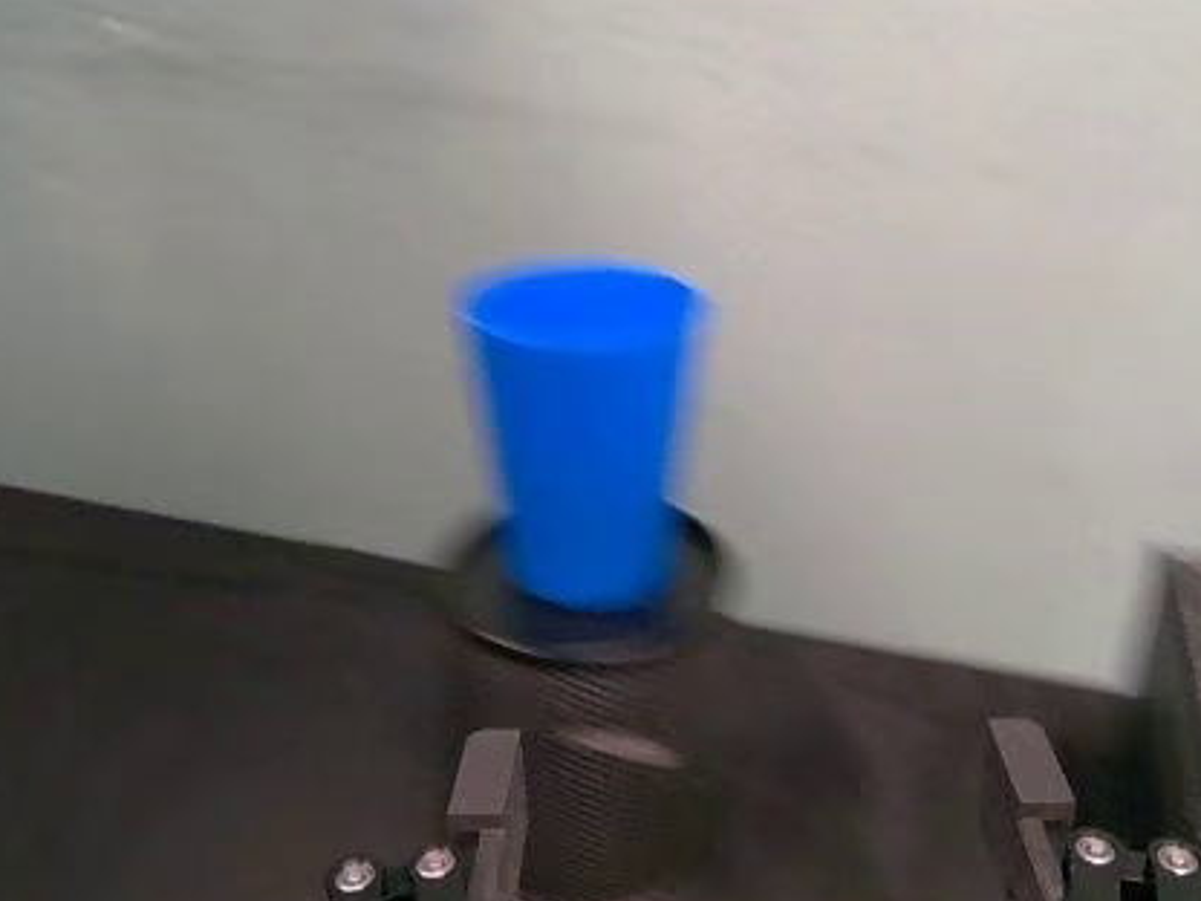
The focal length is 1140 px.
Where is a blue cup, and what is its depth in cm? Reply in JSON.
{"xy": [555, 368], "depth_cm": 27.4}
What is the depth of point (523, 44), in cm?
70.3
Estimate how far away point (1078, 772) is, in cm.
39.0
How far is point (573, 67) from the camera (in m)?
0.701
